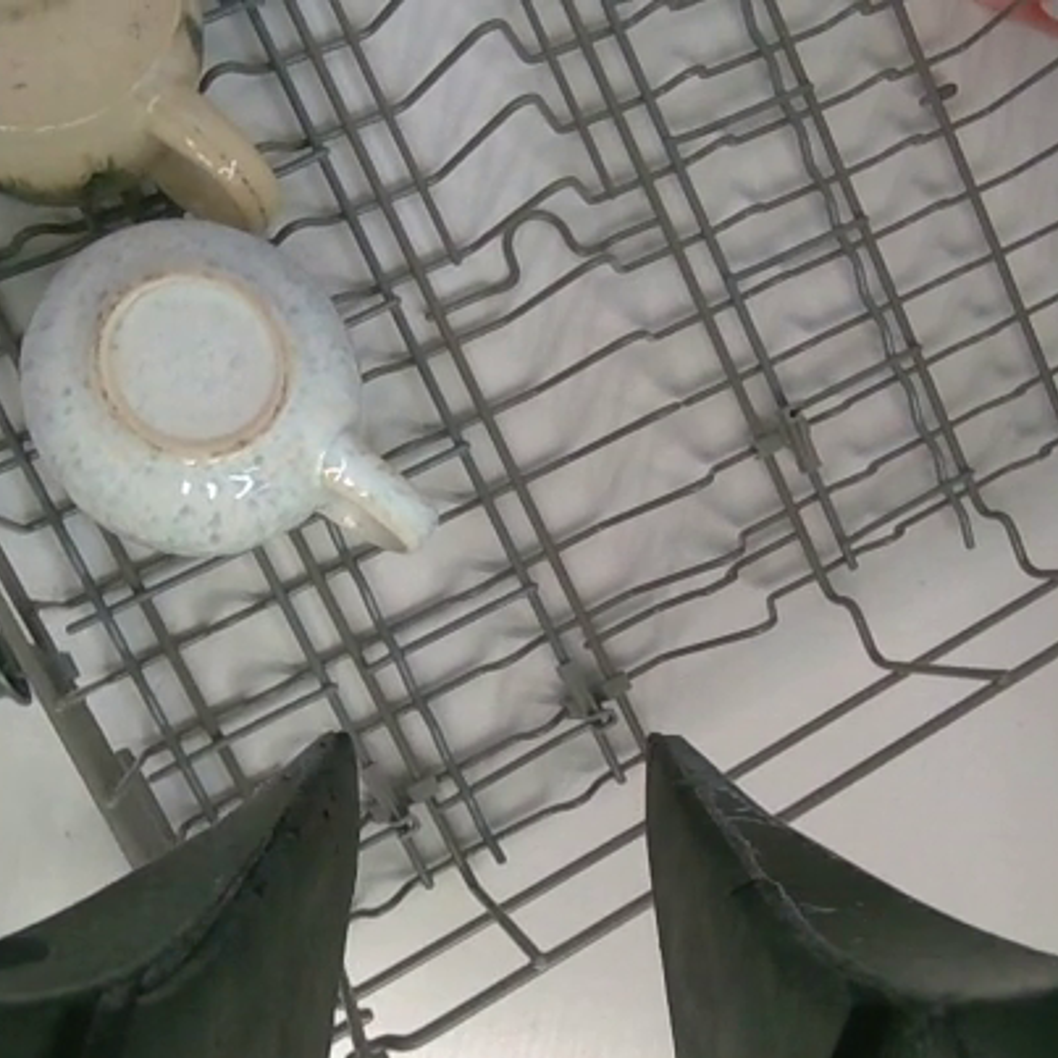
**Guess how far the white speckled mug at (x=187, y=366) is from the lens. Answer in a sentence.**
The depth of the white speckled mug at (x=187, y=366) is 27.1 cm.

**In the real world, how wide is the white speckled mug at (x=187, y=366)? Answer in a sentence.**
For the white speckled mug at (x=187, y=366), the width is 8.8 cm.

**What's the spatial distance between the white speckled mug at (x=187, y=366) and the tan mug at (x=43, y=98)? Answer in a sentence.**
In the real scene, the white speckled mug at (x=187, y=366) and the tan mug at (x=43, y=98) are separated by 8.1 cm, point to point.

